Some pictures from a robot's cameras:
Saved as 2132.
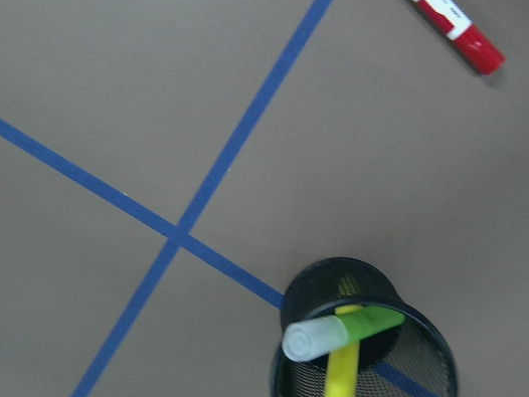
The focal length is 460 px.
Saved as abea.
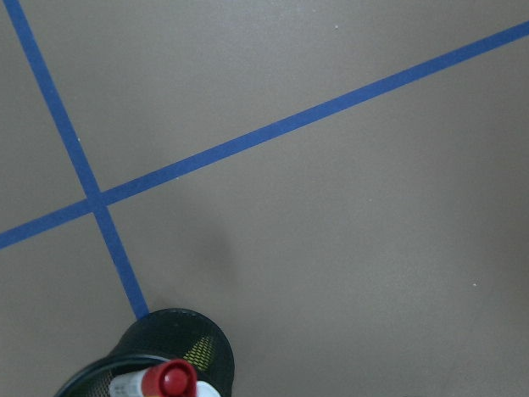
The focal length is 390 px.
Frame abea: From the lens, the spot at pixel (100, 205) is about 0.268m away.
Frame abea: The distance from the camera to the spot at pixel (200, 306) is 0.269m.
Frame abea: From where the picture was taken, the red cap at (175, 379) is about 0.147m away.
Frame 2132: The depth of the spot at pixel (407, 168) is 0.302m.
